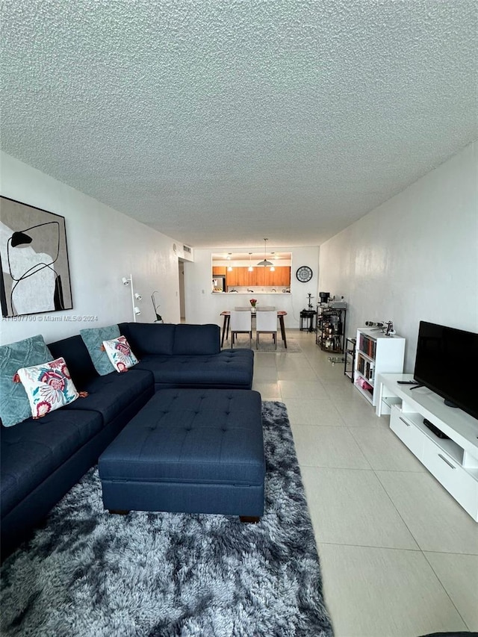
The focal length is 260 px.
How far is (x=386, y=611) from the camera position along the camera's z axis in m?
1.06

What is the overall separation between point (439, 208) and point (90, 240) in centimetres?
365

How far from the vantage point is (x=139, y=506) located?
4.86ft

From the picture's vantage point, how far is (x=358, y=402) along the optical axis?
9.78 ft

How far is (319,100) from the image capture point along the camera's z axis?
147 centimetres

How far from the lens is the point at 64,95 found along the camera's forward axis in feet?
4.68

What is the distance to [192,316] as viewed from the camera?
315 inches

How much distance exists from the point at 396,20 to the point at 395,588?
7.75 ft

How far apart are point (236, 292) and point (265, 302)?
925mm

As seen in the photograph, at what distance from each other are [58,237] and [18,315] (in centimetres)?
90

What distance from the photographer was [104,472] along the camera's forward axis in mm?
1440

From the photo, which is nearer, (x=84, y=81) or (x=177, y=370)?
(x=84, y=81)

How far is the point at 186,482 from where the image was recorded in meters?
1.44

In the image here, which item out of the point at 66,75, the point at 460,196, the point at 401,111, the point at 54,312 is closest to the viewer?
the point at 66,75

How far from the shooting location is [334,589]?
1134 mm

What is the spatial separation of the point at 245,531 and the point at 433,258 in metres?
2.60

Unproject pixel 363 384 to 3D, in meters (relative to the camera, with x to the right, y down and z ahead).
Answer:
(1.55, 0.83, 3.23)

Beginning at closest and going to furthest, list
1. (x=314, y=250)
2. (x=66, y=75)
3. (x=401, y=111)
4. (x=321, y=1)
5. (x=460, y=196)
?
(x=321, y=1)
(x=66, y=75)
(x=401, y=111)
(x=460, y=196)
(x=314, y=250)

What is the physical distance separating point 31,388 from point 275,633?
6.16 ft

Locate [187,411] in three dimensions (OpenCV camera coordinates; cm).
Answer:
(-36, 66, 185)

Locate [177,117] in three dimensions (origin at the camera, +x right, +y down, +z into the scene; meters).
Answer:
(-0.38, -1.25, 1.62)

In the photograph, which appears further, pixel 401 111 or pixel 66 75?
pixel 401 111

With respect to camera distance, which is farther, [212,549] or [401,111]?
[401,111]
